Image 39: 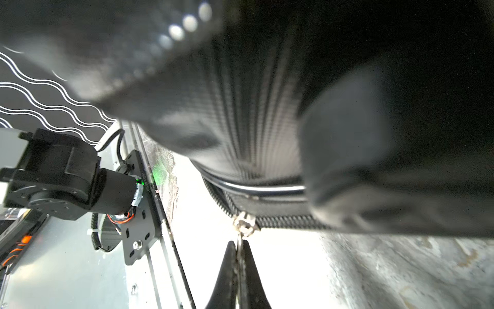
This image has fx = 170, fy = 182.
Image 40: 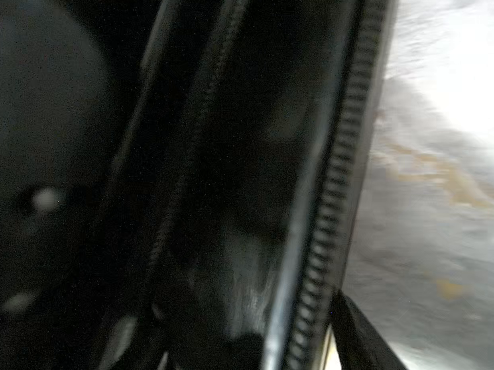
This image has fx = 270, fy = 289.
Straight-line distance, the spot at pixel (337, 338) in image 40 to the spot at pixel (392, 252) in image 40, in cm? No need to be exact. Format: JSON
{"answer_cm": 5}
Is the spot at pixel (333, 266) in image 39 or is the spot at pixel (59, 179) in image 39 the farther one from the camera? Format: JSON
{"answer": "spot at pixel (59, 179) in image 39"}
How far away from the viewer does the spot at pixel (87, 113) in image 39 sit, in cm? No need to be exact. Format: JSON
{"answer_cm": 49}
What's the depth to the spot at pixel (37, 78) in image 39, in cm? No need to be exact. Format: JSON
{"answer_cm": 42}
